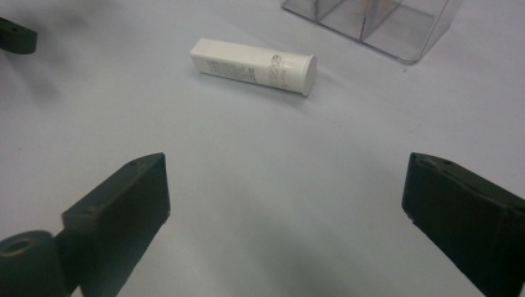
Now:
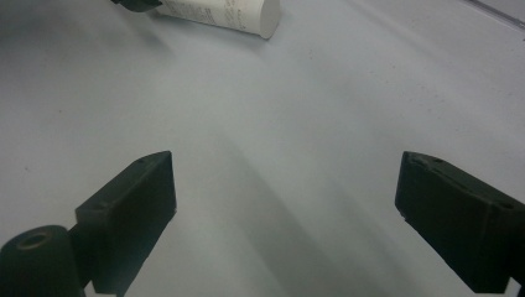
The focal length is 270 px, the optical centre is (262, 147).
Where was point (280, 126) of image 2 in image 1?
[219, 149]
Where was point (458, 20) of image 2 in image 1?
[357, 61]
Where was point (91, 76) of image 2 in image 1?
[50, 117]
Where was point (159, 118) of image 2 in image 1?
[112, 149]
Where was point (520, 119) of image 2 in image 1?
[405, 131]
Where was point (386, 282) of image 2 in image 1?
[309, 273]
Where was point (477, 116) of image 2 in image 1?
[375, 131]
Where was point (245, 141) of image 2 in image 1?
[189, 164]
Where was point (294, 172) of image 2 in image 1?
[230, 186]
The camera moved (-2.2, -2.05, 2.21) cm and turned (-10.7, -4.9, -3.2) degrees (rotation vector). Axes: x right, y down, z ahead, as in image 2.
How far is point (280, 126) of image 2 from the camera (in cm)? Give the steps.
Same point in image 1: (219, 149)
Lens distortion: small
Without the rotation = (219, 149) rotated by (10.7, 4.9, 3.2) degrees = (243, 96)
Parallax in x = 243 − 280 = -37 px
Pixels from centre = 243 − 262 = -19 px
Depth = (focal length × move right − pixels from centre × move ahead) / parallax = (270 × (-2.2) − (-19) × 2.21) / (-37) = (-594 − (-41.99)) / (-37) = -552.01 / (-37) = 14.9 cm
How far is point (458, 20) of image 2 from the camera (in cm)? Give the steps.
Same point in image 1: (357, 61)
Lens distortion: small
Without the rotation = (357, 61) rotated by (10.7, 4.9, 3.2) degrees = (400, 4)
Parallax in x = 400 − 458 = -58 px
Pixels from centre = 400 − 262 = 138 px
Depth = (focal length × move right − pixels from centre × move ahead) / parallax = (270 × (-2.2) − 138 × 2.21) / (-58) = (-594 − 304.98) / (-58) = -898.98 / (-58) = 15.5 cm
